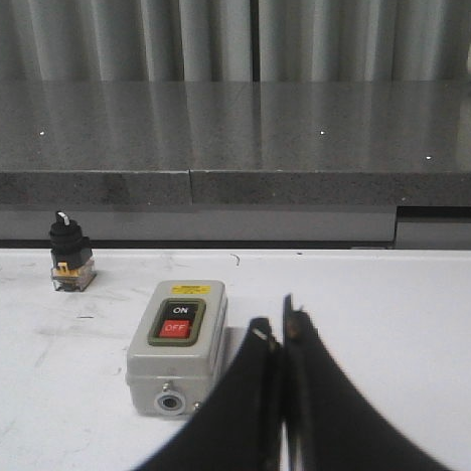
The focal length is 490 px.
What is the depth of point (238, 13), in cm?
104.9
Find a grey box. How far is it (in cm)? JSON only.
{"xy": [176, 344], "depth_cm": 32.8}
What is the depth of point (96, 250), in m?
0.564
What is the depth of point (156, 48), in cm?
108.5
